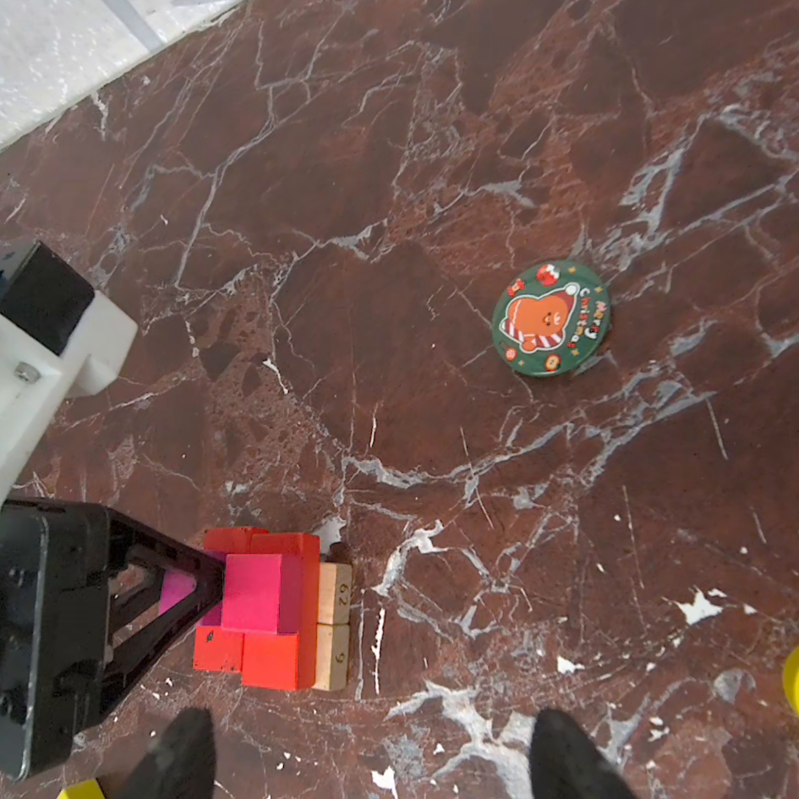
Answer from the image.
**Does the right side of the frame lie nearer to the round green badge than the left side does?**
Yes

**Which side of the pinker magenta cube at x=264, y=576, left or right in the camera view, faces away from the round green badge?**
Left

